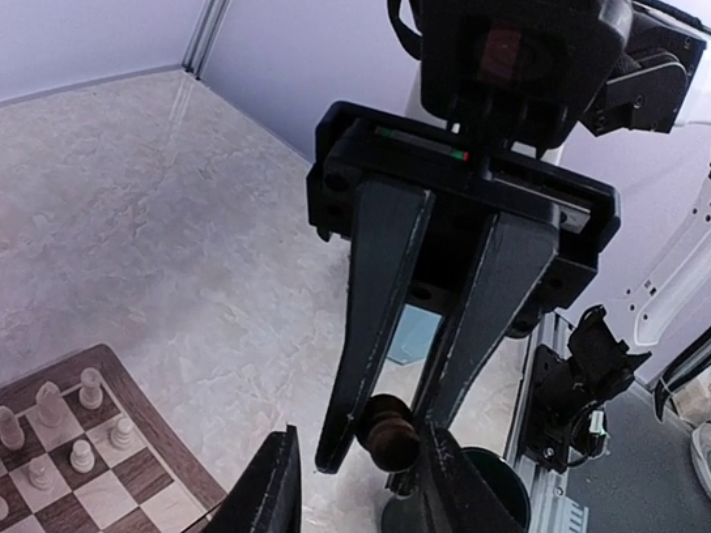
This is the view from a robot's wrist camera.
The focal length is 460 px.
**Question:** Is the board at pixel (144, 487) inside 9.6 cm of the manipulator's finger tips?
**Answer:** Nope

